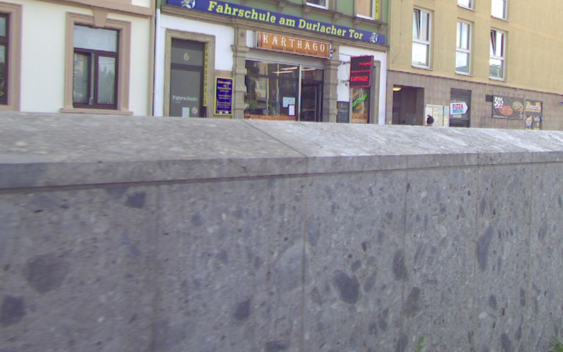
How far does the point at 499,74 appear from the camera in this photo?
24.6 m

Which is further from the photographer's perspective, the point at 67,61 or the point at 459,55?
the point at 459,55

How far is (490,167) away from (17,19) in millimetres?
11388

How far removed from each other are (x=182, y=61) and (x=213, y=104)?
141 cm

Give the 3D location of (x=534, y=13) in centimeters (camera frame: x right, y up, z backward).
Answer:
(1240, 767, -2617)

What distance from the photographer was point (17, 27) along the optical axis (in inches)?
453

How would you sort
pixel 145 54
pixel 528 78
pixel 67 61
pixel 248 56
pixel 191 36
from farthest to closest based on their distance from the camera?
1. pixel 528 78
2. pixel 248 56
3. pixel 191 36
4. pixel 145 54
5. pixel 67 61

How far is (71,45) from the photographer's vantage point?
1229 cm

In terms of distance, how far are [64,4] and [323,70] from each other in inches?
336

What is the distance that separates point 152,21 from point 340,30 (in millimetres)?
6701

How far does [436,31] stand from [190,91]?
11165 mm

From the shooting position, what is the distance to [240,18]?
1491cm

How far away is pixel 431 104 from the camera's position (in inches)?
840

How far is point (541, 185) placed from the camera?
10.6ft

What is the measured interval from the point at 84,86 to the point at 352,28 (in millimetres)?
9118

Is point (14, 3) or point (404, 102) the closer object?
point (14, 3)

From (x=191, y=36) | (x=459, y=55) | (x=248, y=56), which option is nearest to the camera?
(x=191, y=36)

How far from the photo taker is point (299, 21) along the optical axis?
16421 millimetres

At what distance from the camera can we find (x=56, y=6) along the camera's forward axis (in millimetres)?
12010

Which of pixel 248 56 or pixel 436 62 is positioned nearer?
pixel 248 56

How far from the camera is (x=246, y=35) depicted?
50.4 feet

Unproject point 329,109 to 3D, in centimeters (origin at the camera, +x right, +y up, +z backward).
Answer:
(158, 212, -1777)

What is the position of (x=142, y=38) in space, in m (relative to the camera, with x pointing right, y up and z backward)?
(-3.45, 3.31, -13.39)
